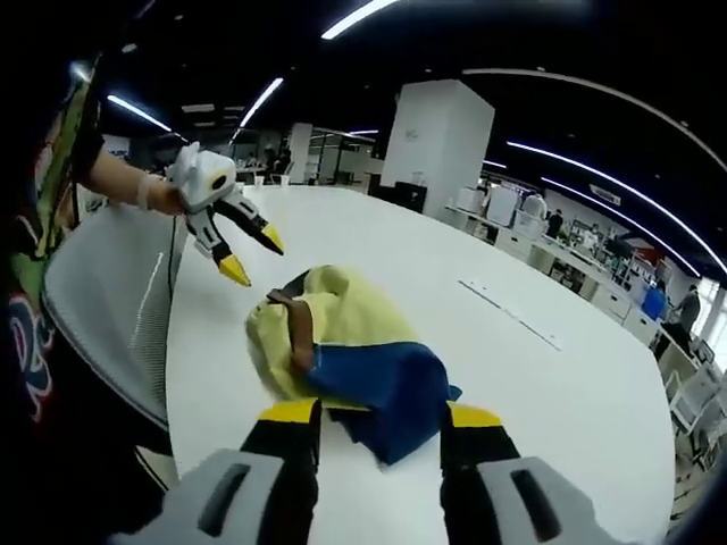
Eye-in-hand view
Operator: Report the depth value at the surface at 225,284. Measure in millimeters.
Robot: Roughly 334 mm from the viewpoint.
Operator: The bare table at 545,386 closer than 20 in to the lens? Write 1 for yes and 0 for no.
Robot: 1
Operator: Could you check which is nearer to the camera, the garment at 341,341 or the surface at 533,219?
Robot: It looks like the garment at 341,341 is nearer.
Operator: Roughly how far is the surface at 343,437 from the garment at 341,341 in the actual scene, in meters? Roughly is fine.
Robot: They're about 0.09 m apart.
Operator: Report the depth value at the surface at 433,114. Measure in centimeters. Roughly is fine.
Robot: It's 237 cm away.
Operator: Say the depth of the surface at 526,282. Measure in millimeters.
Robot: Roughly 676 mm.
